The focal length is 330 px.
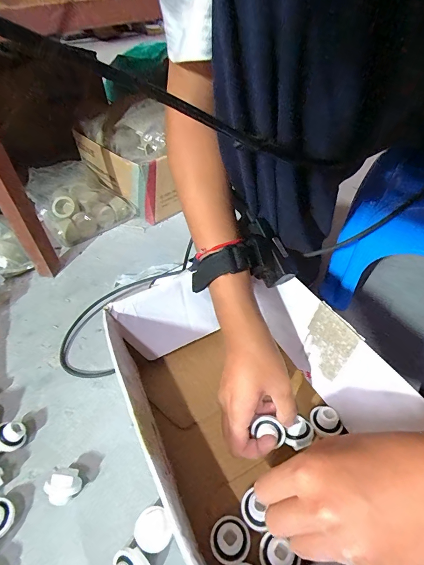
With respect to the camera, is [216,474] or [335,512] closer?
[335,512]

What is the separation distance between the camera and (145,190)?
1.988 feet

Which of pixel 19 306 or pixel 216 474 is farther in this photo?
pixel 19 306

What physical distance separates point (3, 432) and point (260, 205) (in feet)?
1.184

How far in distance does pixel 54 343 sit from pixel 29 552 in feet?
0.764

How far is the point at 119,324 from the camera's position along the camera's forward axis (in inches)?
14.20

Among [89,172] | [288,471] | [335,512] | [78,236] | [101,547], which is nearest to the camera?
[335,512]

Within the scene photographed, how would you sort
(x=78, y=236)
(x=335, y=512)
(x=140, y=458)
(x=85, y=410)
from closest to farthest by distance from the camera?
1. (x=335, y=512)
2. (x=140, y=458)
3. (x=85, y=410)
4. (x=78, y=236)

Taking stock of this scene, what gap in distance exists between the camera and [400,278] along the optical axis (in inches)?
20.63

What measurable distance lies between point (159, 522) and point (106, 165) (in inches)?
23.78

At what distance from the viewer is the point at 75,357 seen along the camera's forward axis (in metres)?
0.443

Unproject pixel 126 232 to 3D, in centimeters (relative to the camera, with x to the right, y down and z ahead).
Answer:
(-16.6, -9.8, 64.6)

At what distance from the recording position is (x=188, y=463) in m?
0.333

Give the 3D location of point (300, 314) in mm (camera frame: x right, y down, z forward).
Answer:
(96, 35, 358)

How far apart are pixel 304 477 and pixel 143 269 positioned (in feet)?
1.387

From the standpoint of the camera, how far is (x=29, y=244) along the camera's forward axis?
1.660 ft

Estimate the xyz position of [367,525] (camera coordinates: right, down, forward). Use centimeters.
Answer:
(8.0, 12.5, 17.1)

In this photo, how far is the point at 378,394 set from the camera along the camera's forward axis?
0.289m

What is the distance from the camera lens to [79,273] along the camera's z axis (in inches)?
22.47

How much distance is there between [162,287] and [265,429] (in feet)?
0.592

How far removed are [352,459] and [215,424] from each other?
19.8cm

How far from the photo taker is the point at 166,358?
415 millimetres

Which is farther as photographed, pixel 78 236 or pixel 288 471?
pixel 78 236
